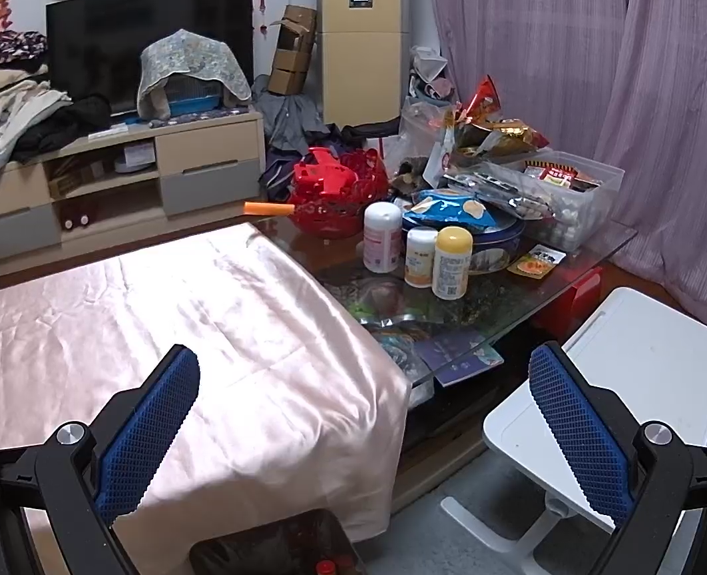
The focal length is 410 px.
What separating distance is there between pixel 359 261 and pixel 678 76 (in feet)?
4.54

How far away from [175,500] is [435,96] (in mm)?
2195

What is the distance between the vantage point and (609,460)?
7.1 centimetres

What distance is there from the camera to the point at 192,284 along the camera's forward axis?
64.0cm

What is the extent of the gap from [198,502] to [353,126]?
6.400ft

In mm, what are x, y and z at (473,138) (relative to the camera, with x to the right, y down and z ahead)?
(247, -301, 774)

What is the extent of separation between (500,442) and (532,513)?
0.29 m

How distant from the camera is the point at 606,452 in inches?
2.83

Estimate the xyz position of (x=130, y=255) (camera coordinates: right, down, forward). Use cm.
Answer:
(-43.3, -5.1, 71.3)

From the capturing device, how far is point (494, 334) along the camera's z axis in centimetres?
54.8

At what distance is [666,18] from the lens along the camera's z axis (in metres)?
0.92

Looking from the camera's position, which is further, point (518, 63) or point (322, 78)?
point (322, 78)

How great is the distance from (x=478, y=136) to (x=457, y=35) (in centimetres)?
152.7

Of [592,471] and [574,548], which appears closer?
[592,471]

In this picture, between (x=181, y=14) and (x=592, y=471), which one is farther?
(x=181, y=14)

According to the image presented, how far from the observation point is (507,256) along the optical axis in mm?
679

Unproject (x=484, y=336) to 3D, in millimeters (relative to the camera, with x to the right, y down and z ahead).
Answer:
(181, 70, 549)

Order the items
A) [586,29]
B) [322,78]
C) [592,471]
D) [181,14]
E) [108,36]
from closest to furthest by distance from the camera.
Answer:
[592,471] < [586,29] < [108,36] < [181,14] < [322,78]

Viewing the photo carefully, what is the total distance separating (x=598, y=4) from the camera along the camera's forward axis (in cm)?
115.1

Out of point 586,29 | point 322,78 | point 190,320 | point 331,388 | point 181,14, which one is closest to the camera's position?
point 331,388

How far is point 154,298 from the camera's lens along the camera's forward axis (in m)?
0.60

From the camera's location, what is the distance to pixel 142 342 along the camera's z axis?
51.0 centimetres

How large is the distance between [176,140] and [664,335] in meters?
1.81
